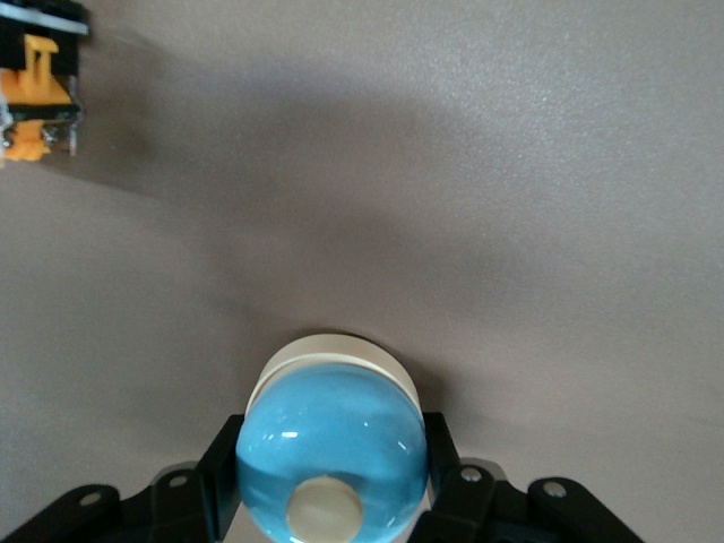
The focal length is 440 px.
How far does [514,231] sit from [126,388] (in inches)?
5.62

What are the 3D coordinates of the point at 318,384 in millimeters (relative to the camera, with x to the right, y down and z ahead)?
(-13, 32, 125)

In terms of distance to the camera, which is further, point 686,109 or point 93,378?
point 93,378

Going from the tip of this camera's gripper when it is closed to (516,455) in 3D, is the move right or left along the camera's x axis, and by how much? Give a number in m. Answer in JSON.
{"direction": "right", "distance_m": 0.066}

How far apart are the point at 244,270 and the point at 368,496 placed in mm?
76

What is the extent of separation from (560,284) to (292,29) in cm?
10.9

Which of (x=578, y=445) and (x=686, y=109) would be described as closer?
(x=686, y=109)

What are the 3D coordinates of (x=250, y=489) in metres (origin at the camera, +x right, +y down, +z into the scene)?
(-0.032, 0.061, 0.122)

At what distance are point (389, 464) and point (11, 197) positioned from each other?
14.0cm

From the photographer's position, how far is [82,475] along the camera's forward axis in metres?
0.168

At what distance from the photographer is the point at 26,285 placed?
0.471 feet

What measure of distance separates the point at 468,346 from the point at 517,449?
4.6cm

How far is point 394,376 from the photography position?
0.448 feet

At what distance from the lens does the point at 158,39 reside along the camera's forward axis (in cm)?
11.9

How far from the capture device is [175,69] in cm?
12.2

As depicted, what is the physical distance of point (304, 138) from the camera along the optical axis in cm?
12.6

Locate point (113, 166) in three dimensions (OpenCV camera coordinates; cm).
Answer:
(-7.5, -3.2, 13.1)

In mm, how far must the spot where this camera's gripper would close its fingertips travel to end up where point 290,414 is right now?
49

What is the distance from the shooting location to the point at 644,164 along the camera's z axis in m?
0.125

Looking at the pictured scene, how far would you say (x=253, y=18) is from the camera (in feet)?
0.384

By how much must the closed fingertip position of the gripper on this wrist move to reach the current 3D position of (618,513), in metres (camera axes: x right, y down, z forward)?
(0.107, 0.032, 0.001)

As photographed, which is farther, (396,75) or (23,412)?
(23,412)

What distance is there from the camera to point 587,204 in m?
0.130

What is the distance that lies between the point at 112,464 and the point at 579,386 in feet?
0.571

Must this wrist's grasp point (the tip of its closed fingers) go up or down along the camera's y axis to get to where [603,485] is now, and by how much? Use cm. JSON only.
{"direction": "down", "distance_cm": 1.9}
